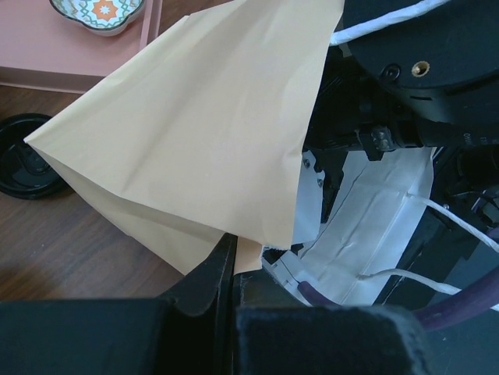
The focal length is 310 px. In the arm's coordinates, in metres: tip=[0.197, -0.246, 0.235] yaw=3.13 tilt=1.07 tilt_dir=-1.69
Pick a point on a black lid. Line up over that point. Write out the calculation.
Black lid: pixel (26, 176)
Spot straight below the gripper: (209, 250)
Error right in the picture ≈ -0.196 m
Error up in the picture ≈ 0.076 m
Picture right, in the arm's axes = (cos(yaw), sin(yaw)) = (cos(3.13), sin(3.13)) = (-1.000, 0.012)
Picture up, in the arm's axes = (-sin(yaw), cos(yaw)) = (-0.012, -1.000)
Move = error right × picture right + error up × picture up = -0.196 × (-1.000, 0.012) + 0.076 × (-0.012, -1.000) = (0.195, -0.078) m
Goal = tip + move = (0.197, -0.246) + (0.195, -0.078) = (0.392, -0.324) m
Length of the move = √(0.195² + (-0.078)²) = 0.210 m
Lined up before the move (within 0.02 m)? 0.210 ≥ 0.02, so no
